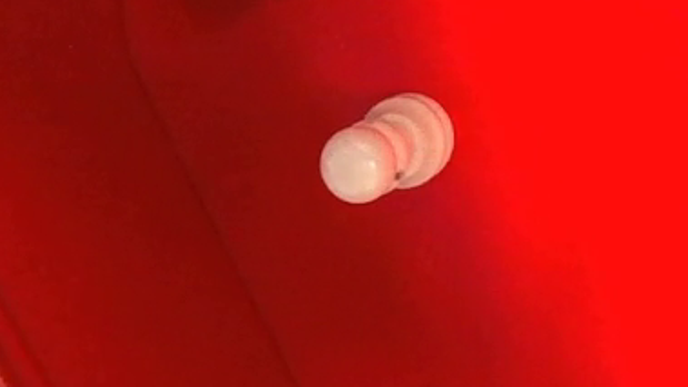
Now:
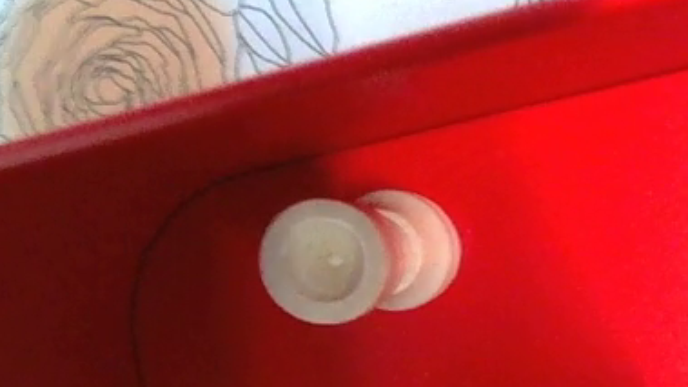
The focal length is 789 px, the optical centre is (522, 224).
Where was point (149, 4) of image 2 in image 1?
out of view
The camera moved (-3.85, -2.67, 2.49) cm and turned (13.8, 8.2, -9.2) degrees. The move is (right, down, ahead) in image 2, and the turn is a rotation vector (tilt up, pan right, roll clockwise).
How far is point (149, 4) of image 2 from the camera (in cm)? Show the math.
Same point in image 1: out of view, so can't triangulate
Depth by eye ≈ 12.0 cm
